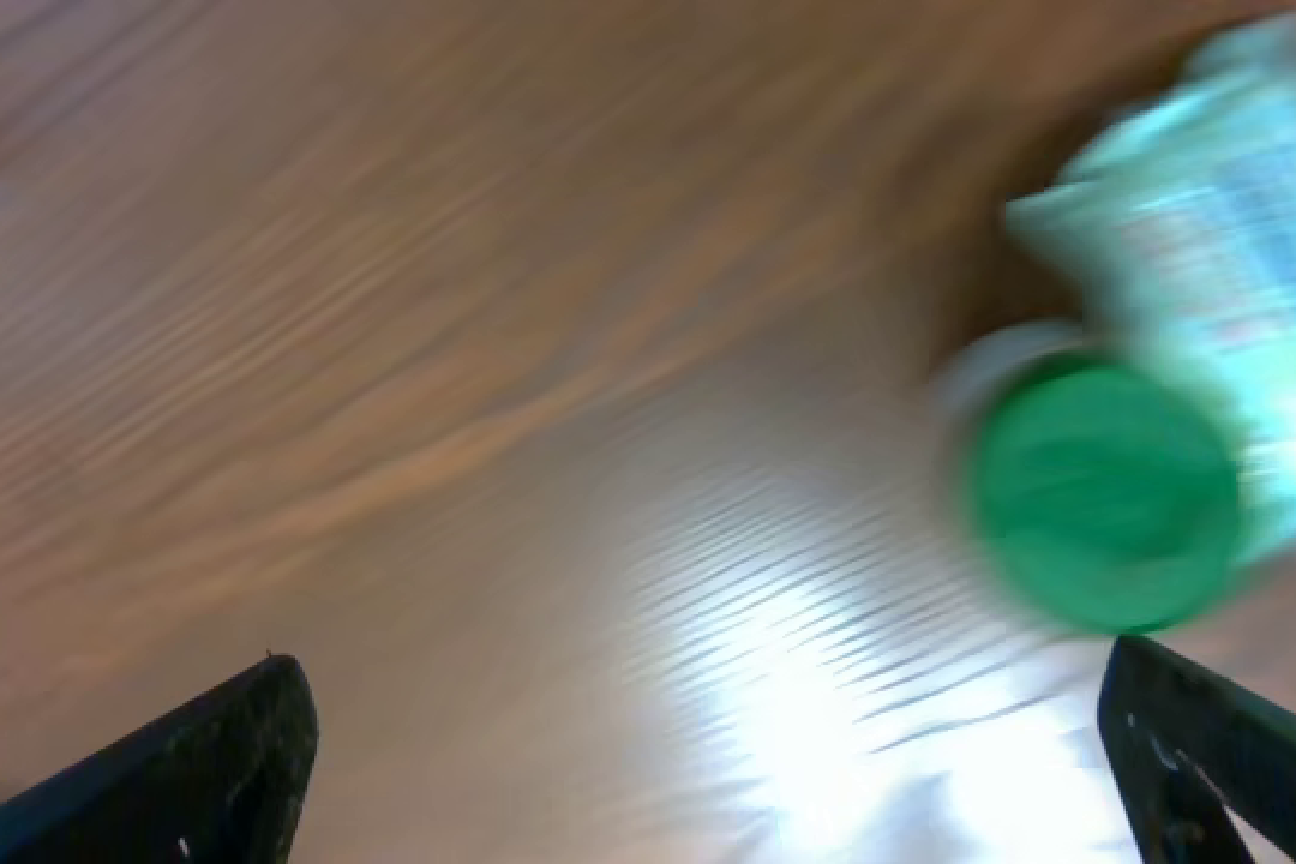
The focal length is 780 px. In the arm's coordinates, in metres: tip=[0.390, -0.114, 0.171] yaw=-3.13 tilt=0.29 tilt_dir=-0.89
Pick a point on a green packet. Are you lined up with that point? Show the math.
Green packet: pixel (1239, 224)
Going straight down, the gripper lands at: (791, 427)
Offset right in the picture ≈ 0.128 m
Offset up in the picture ≈ 0.068 m
Picture right, in the arm's axes = (cos(yaw), sin(yaw)) = (cos(-3.13), sin(-3.13)) = (-1.000, -0.012)
Picture up, in the arm's axes = (-sin(yaw), cos(yaw)) = (0.012, -1.000)
Move = offset right × picture right + offset up × picture up = 0.128 × (-1.000, -0.012) + 0.068 × (0.012, -1.000) = (-0.127, -0.070) m
Goal = tip + move = (0.390, -0.114) + (-0.127, -0.070) = (0.263, -0.184) m
Distance to move = √((-0.127)² + (-0.070)²) = 0.145 m
Lined up (within 0.02 m)? 0.145 ≥ 0.02, so no
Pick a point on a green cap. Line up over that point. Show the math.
Green cap: pixel (1107, 495)
Going straight down, the gripper lands at: (791, 427)
Offset right in the picture ≈ 0.079 m
Offset up in the picture ≈ 0.002 m
Picture right, in the arm's axes = (cos(yaw), sin(yaw)) = (cos(-3.13), sin(-3.13)) = (-1.000, -0.012)
Picture up, in the arm's axes = (-sin(yaw), cos(yaw)) = (0.012, -1.000)
Move = offset right × picture right + offset up × picture up = 0.079 × (-1.000, -0.012) + 0.002 × (0.012, -1.000) = (-0.079, -0.003) m
Goal = tip + move = (0.390, -0.114) + (-0.079, -0.003) = (0.311, -0.117) m
Distance to move = √((-0.079)² + (-0.003)²) = 0.079 m
Lined up before the move (within 0.02 m)? 0.079 ≥ 0.02, so no
